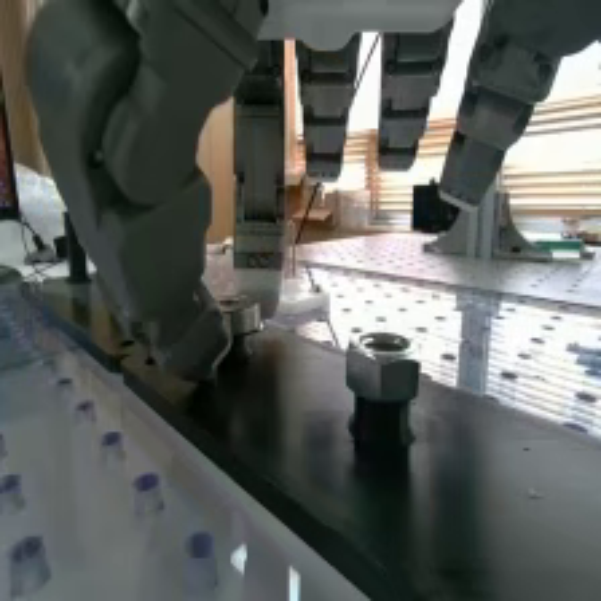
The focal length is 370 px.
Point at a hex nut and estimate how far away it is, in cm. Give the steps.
Location: (379, 366)
Endpoints: (347, 367), (419, 367)
Apparent span = 419 - 347 = 72 px
Actual span ≈ 1.8 cm
Depth = focal length * actual span / apparent span = 370 * 1.8 / 72 = 9.2 cm
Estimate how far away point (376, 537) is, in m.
0.068
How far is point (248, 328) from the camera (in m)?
0.140
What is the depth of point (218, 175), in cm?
291.1
